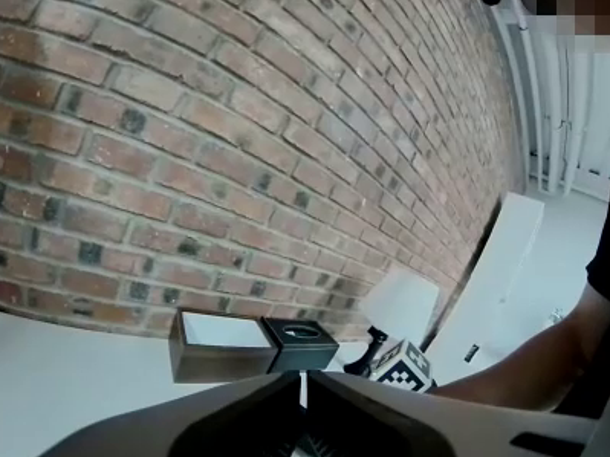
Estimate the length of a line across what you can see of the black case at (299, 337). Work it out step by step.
True span ≈ 13.3 cm
Edges: (298, 319), (301, 368)
Apparent span = √((301 - 298)² + (368 - 319)²) = 49 px
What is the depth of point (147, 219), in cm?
37.1
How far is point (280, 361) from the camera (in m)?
0.508
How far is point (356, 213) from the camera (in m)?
0.642
